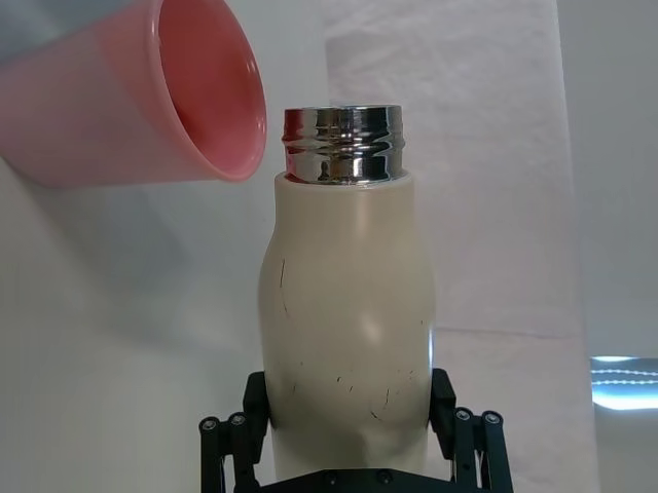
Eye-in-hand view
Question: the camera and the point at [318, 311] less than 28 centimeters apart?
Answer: Yes.

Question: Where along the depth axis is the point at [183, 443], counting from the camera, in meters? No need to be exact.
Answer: Roughly 0.23 meters.

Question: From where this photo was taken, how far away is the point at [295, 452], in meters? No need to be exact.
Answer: About 0.16 meters.

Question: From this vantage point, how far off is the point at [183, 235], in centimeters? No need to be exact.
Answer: About 24 centimeters from the camera.

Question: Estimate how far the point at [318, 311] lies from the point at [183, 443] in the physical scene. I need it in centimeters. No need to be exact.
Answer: Just about 15 centimeters.

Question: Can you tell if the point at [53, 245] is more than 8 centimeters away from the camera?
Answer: Yes.

